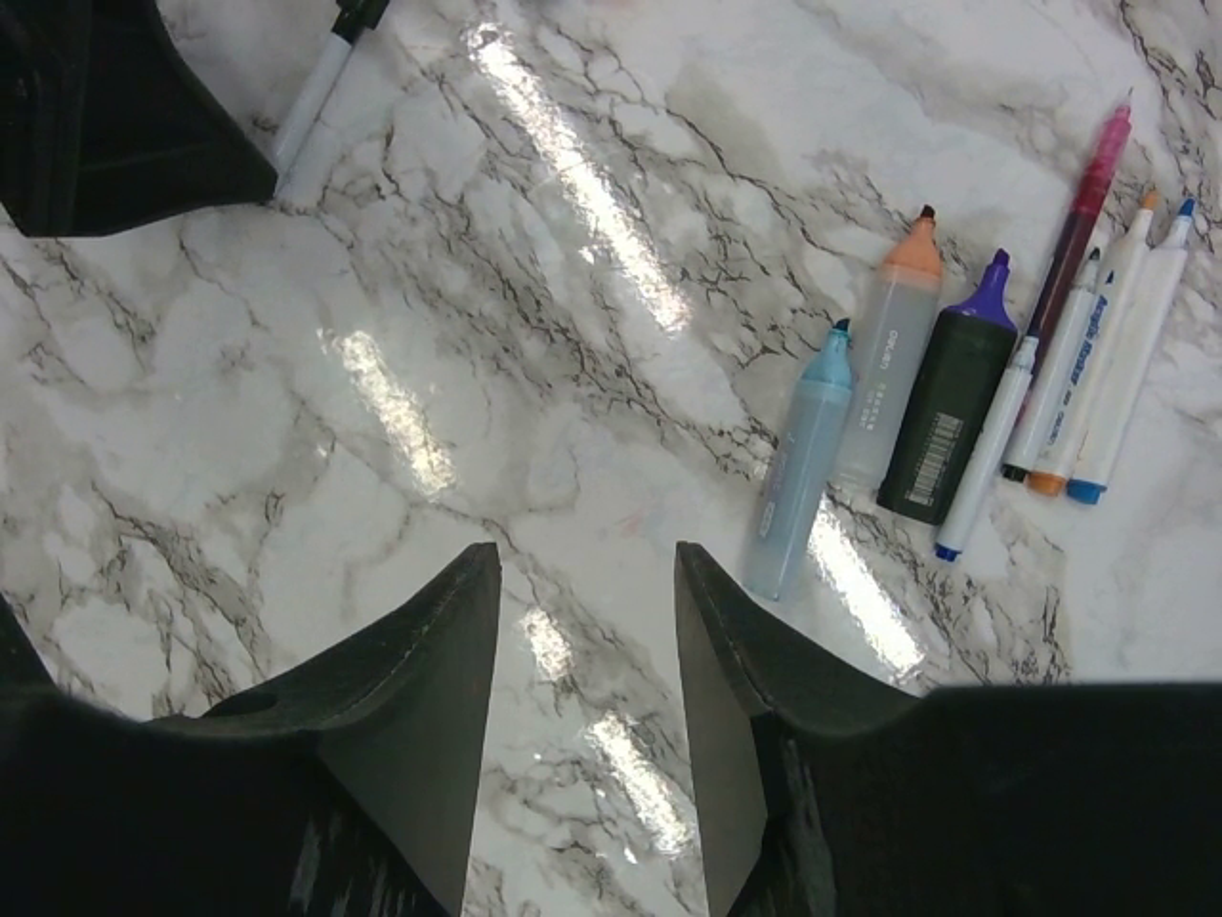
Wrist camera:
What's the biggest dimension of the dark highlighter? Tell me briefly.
Somewhere around 99mm.
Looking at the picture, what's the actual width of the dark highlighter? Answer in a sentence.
It's about 27mm across.
